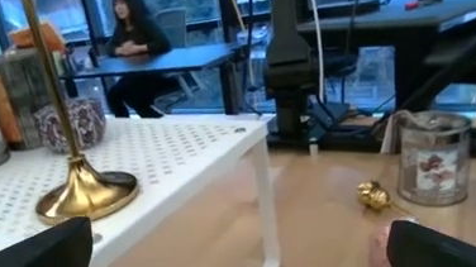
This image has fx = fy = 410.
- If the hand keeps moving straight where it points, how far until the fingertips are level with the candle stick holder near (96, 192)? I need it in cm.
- About 13.8 cm, forward only.
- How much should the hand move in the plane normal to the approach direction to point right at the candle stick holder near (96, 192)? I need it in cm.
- The gripper should go 7.5 cm left and 4.9 cm down.
